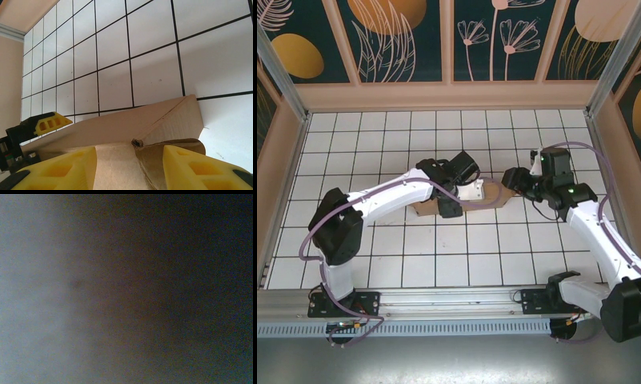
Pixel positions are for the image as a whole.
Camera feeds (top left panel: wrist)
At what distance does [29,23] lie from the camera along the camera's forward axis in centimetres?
70.3

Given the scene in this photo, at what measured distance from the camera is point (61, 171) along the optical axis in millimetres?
72

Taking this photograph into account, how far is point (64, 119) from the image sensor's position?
24.0cm

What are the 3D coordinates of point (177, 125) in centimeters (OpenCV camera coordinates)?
(5.2, 3.0, 15.6)

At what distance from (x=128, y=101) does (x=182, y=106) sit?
14.4 cm

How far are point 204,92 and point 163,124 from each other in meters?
0.13

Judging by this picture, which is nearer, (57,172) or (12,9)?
(57,172)

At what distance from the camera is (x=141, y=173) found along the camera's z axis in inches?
4.06

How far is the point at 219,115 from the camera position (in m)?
0.21

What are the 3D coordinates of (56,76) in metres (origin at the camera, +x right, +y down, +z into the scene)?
(-0.231, -0.067, 0.511)

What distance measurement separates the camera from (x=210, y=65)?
0.23m

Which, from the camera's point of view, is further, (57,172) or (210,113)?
(210,113)

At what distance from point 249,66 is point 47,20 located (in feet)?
2.14

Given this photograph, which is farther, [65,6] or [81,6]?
[65,6]

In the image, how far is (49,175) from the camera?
68 mm

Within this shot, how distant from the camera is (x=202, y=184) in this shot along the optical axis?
0.178 feet
